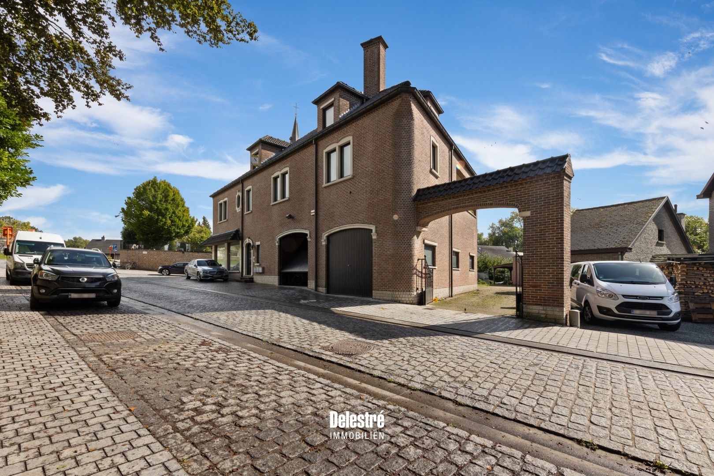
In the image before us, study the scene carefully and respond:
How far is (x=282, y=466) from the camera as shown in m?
2.35

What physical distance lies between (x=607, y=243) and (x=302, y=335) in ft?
68.7

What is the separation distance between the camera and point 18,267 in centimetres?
1406

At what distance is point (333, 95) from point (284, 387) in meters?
15.3

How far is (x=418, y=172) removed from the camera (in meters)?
12.9

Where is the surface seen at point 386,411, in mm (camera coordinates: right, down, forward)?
(299, 1749, 3268)

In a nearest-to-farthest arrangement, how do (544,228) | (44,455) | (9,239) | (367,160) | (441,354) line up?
(44,455) < (441,354) < (544,228) < (367,160) < (9,239)

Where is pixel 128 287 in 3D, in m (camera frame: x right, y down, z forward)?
(-11.21, 2.44, 15.96)

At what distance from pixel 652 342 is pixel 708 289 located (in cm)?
620

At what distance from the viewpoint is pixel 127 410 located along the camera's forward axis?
3113 millimetres

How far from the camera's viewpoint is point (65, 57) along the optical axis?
8.13 meters

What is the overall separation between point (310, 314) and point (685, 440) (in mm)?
7661

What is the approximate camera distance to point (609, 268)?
30.3 feet

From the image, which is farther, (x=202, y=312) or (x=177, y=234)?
(x=177, y=234)

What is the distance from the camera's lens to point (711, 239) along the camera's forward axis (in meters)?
20.9

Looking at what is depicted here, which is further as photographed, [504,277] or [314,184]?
[504,277]

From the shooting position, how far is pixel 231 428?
113 inches

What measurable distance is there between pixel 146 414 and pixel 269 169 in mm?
19123

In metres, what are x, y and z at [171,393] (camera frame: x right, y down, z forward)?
(-2.03, 1.70, 3.56)

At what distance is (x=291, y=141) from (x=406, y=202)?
21.8 metres

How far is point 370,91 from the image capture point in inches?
655

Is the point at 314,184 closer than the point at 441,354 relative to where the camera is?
No

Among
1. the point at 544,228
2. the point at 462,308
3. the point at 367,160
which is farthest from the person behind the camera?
the point at 367,160
